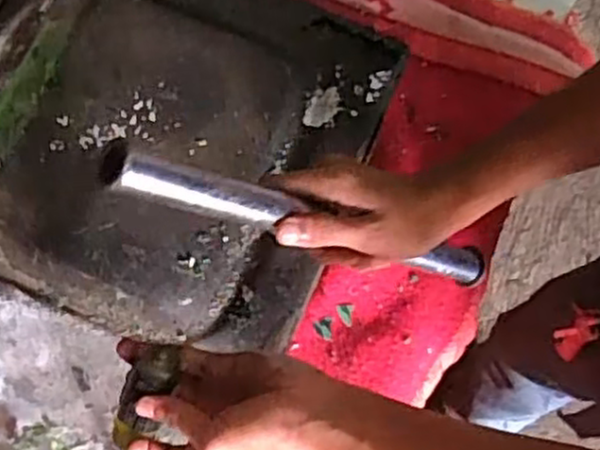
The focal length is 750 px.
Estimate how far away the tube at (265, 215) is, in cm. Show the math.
Edges: (101, 158), (483, 278)
Physical size: about 26.0 cm
Apparent size = sqrt((483 - 101)^2 + (278 - 158)^2) = 400 px
Distance from the camera = focal length * physical size / apparent size = 750 * 26.0 / 400 = 48.8 cm
